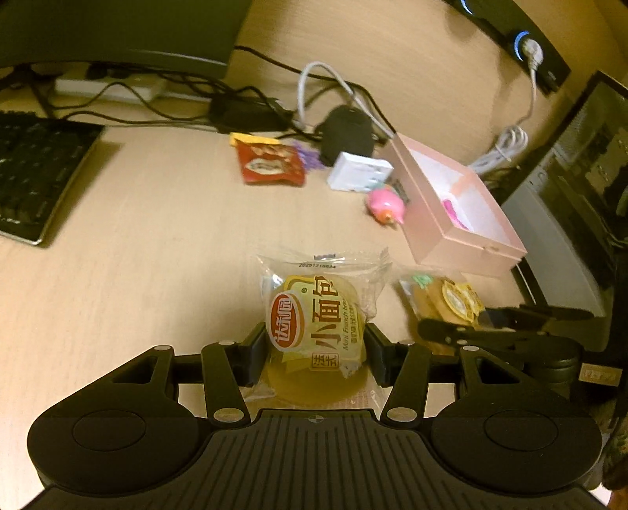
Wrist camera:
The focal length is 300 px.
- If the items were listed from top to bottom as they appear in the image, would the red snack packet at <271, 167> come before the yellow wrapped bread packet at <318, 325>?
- yes
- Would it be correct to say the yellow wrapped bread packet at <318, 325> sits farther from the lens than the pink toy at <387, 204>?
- no
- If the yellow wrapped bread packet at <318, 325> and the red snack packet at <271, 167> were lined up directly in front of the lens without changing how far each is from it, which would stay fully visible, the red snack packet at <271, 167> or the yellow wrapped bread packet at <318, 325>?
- the yellow wrapped bread packet
